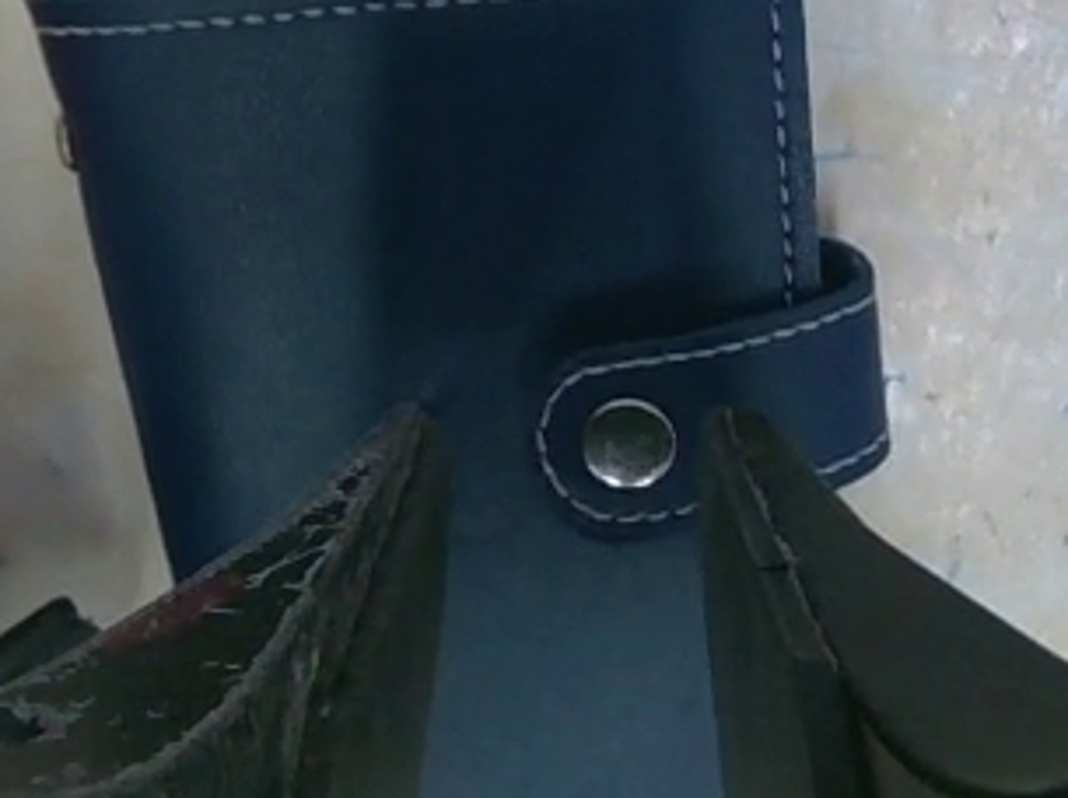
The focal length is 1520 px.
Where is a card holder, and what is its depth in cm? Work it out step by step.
Position in the image: (435, 117)
Endpoints: (148, 467), (872, 288)
Size in pixels = √((872 - 148)² + (467 - 288)²) = 746 px
Real size ≈ 8.0 cm
Distance from the camera = focal length · real size / size in pixels = 1520 · 8.0 / 746 = 16.3 cm
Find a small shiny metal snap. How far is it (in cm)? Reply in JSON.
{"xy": [632, 442], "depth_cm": 15.8}
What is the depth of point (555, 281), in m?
0.156
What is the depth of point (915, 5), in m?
0.165
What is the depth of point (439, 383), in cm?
15.9
